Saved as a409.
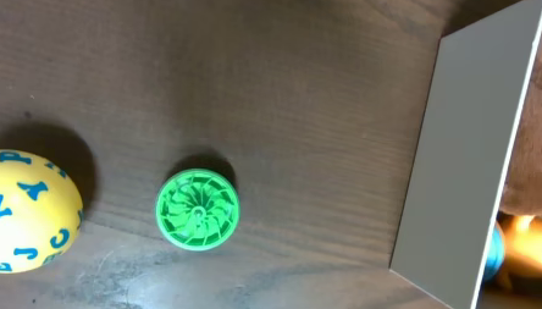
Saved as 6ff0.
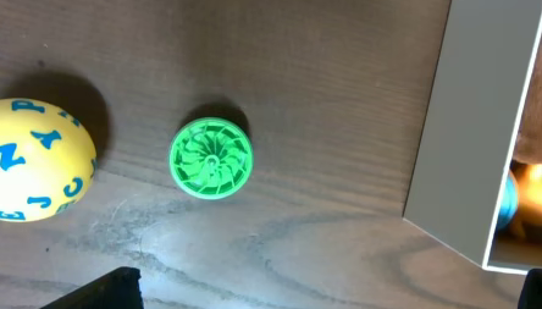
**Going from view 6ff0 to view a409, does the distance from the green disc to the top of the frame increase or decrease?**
increase

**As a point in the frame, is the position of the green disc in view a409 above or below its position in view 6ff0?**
below

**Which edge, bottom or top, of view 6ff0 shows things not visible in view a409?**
bottom

